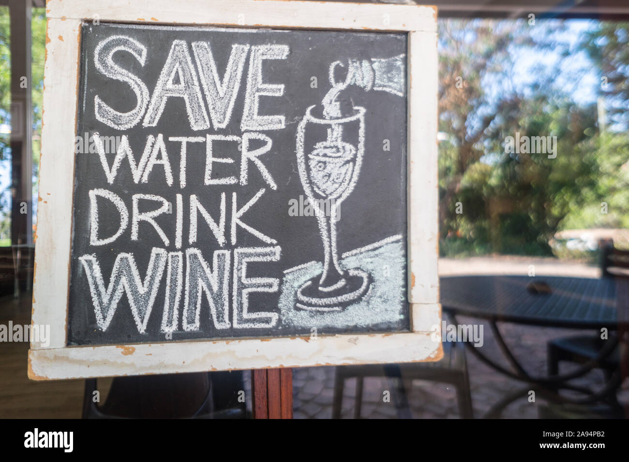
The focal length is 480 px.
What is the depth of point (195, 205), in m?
1.252
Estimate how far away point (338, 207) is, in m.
1.298
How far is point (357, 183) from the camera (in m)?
1.309
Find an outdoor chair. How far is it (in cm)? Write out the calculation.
Position in the image: (406, 376)
Opposite edges: (335, 388), (467, 373)
Apparent size = sqrt((467 - 335)^2 + (388 - 373)^2) = 133 px
Physical size: about 59.2 cm
Depth = focal length * physical size / apparent size = 480 * 59.2 / 133 = 213.7 cm
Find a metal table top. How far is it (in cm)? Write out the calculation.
Position in the image: (536, 307)
Opposite edges: (442, 294), (627, 307)
Apparent size = sqrt((627 - 442)^2 + (307 - 294)^2) = 185 px
Physical size: about 92.3 cm
Depth = focal length * physical size / apparent size = 480 * 92.3 / 185 = 239.5 cm
